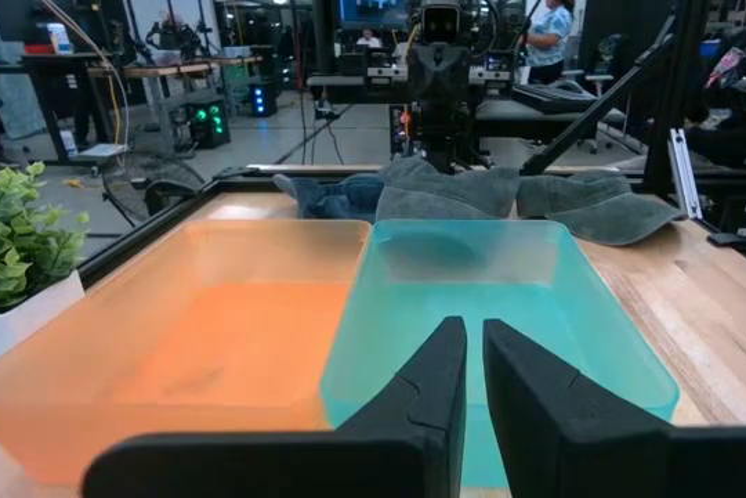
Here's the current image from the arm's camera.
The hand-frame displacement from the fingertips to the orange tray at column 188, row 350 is 21 centimeters left, 15 centimeters down and 22 centimeters forward.
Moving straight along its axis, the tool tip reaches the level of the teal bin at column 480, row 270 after 34 centimeters.
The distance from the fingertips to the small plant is 36 centimeters.
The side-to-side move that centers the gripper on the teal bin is 4 centimeters right.
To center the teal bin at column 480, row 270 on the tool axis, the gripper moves 4 centimeters right and 12 centimeters down.
